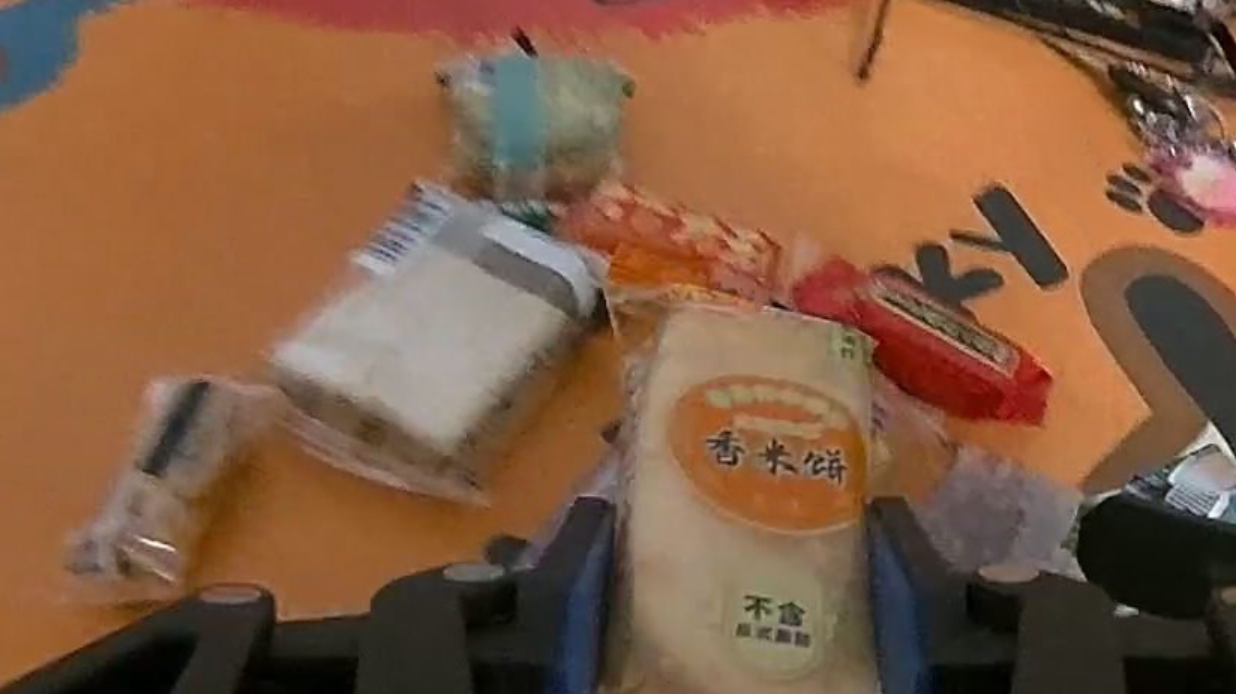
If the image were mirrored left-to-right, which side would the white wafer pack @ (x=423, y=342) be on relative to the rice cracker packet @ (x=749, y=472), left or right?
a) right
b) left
a

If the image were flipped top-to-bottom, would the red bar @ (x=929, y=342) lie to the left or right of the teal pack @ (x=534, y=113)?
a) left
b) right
b

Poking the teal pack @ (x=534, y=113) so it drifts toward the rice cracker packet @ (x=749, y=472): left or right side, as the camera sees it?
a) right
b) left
b

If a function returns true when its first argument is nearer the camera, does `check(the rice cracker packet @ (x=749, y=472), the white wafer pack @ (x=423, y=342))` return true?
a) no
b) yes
b

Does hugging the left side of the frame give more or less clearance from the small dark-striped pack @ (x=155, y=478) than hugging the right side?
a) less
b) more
a

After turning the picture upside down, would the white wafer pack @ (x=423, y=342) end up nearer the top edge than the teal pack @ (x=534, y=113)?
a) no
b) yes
b

